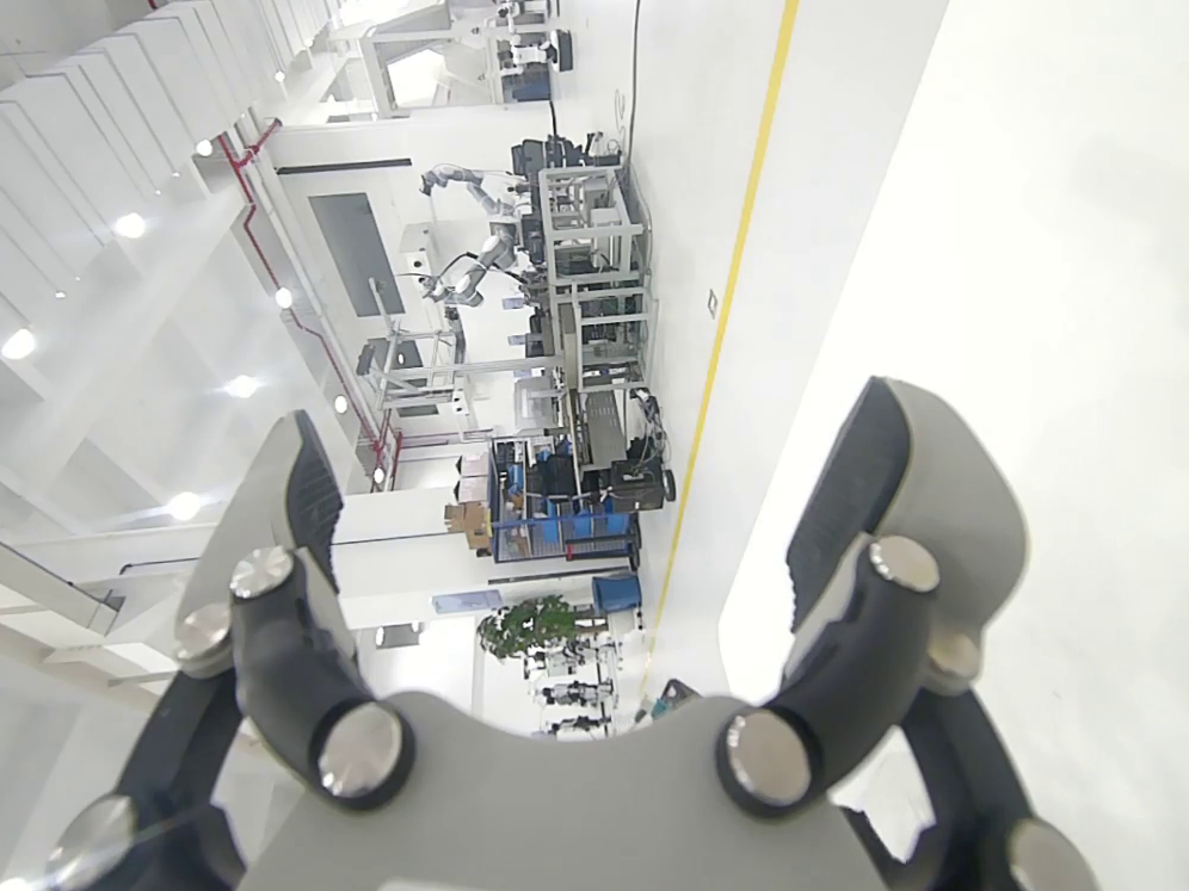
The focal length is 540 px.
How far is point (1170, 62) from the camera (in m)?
0.181
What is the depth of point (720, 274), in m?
2.615
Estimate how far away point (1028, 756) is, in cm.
26.5
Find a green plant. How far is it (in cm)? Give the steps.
Position in the image: (542, 620)
Edges: (480, 641), (573, 611)
Apparent size = √((573 - 480)² + (641 - 611)²) = 98 px
Real size ≈ 107.2 cm
Depth = focal length · real size / apparent size = 540 · 107.2 / 98 = 590.7 cm
